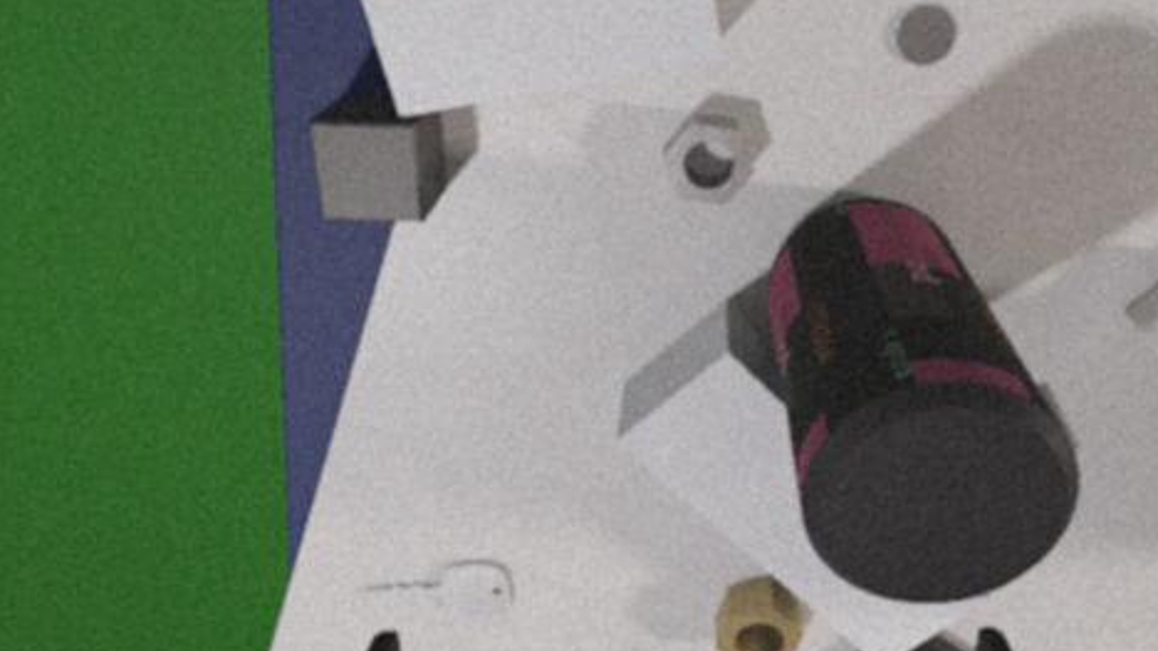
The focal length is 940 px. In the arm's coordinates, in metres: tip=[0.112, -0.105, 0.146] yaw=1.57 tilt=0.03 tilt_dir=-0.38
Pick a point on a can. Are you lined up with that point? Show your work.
Can: at (911, 412)
Spot straight below the gripper: (694, 165)
Offset right in the image ~ 0.048 m
Offset up in the image ~ -0.015 m
Image right, in the arm's axes = (cos(yaw), sin(yaw)) = (cos(1.57), sin(1.57)) = (0.001, 1.000)
Image up, in the arm's axes = (-sin(yaw), cos(yaw)) = (-1.000, 0.001)
Move = offset right * image right + offset up * image up = 0.048 * (0.001, 1.000) + (-0.015) * (-1.000, 0.001) = (0.015, 0.048) m
Target = tip + move = (0.112, -0.105) + (0.015, 0.048) = (0.127, -0.057) m
Distance to move = sqrt(0.015**2 + 0.048**2) = 0.050 m
Lined up (within 0.02 m)? 0.050 >= 0.02, so no
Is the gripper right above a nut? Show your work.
Nut: at (699, 181)
Spot straight below the gripper: (694, 165)
Offset right in the image ~ 0.001 m
Offset up in the image ~ -0.003 m
Image right, in the arm's axes = (cos(yaw), sin(yaw)) = (cos(1.57), sin(1.57)) = (0.001, 1.000)
Image up, in the arm's axes = (-sin(yaw), cos(yaw)) = (-1.000, 0.001)
Move = offset right * image right + offset up * image up = 0.001 * (0.001, 1.000) + (-0.003) * (-1.000, 0.001) = (0.003, 0.001) m
Target = tip + move = (0.112, -0.105) + (0.003, 0.001) = (0.115, -0.104) m
Distance to move = sqrt(0.003**2 + 0.001**2) = 0.003 m
Lined up (within 0.02 m)? 0.003 < 0.02, so yes
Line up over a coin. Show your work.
Coin: at (926, 35)
Spot straight below the gripper: (694, 165)
Offset right in the image ~ 0.072 m
Offset up in the image ~ 0.043 m
Image right, in the arm's axes = (cos(yaw), sin(yaw)) = (cos(1.57), sin(1.57)) = (0.001, 1.000)
Image up, in the arm's axes = (-sin(yaw), cos(yaw)) = (-1.000, 0.001)
Move = offset right * image right + offset up * image up = 0.072 * (0.001, 1.000) + 0.043 * (-1.000, 0.001) = (-0.043, 0.072) m
Target = tip + move = (0.112, -0.105) + (-0.043, 0.072) = (0.069, -0.033) m
Distance to move = sqrt((-0.043)**2 + 0.072**2) = 0.084 m
Already lined up (within 0.02 m)? 0.084 >= 0.02, so no
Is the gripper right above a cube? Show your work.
Cube: at (377, 159)
Spot straight below the gripper: (694, 165)
Offset right in the image ~ -0.095 m
Offset up in the image ~ 0.013 m
Image right, in the arm's axes = (cos(yaw), sin(yaw)) = (cos(1.57), sin(1.57)) = (0.001, 1.000)
Image up, in the arm's axes = (-sin(yaw), cos(yaw)) = (-1.000, 0.001)
Move = offset right * image right + offset up * image up = -0.095 * (0.001, 1.000) + 0.013 * (-1.000, 0.001) = (-0.013, -0.095) m
Target = tip + move = (0.112, -0.105) + (-0.013, -0.095) = (0.099, -0.200) m
Distance to move = sqrt((-0.013)**2 + (-0.095)**2) = 0.096 m
Lined up (within 0.02 m)? 0.096 >= 0.02, so no
